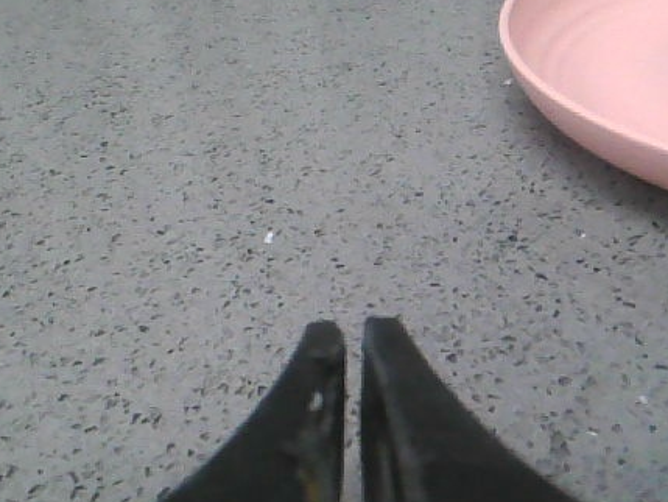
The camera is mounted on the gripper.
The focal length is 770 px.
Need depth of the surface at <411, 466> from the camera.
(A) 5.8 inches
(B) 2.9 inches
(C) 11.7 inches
(B) 2.9 inches
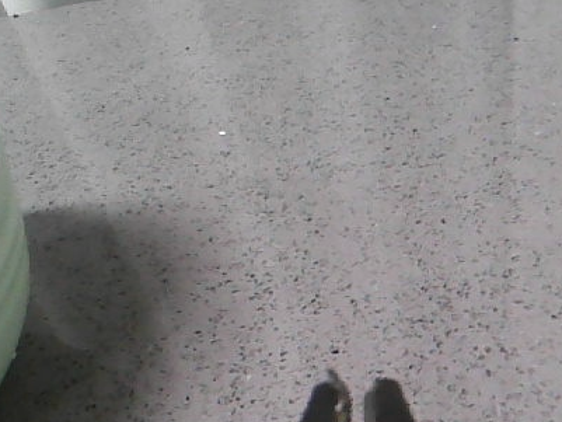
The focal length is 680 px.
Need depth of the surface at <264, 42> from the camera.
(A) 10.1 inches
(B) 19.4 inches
(B) 19.4 inches
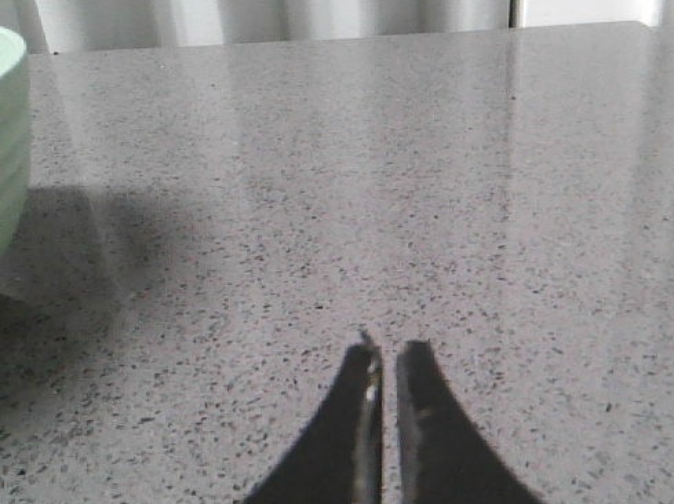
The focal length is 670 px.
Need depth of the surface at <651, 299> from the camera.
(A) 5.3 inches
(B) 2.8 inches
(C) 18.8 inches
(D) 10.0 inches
(D) 10.0 inches
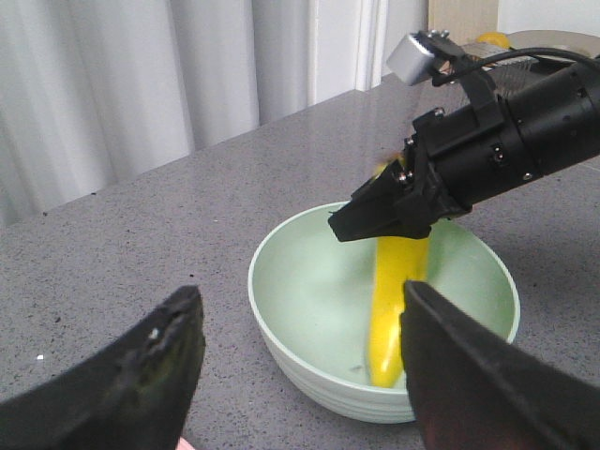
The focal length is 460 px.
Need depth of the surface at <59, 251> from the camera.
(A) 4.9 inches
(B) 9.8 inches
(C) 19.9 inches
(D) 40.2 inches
(C) 19.9 inches
